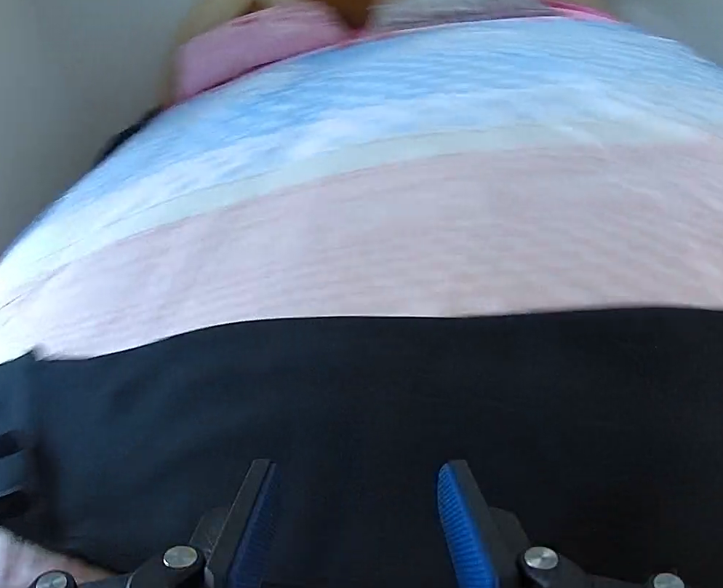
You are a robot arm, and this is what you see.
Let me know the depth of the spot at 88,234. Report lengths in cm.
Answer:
58.1 centimetres.
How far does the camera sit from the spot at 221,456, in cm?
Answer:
18.9 centimetres.
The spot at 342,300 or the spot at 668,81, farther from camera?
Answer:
The spot at 668,81.
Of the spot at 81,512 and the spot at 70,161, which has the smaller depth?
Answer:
The spot at 81,512.
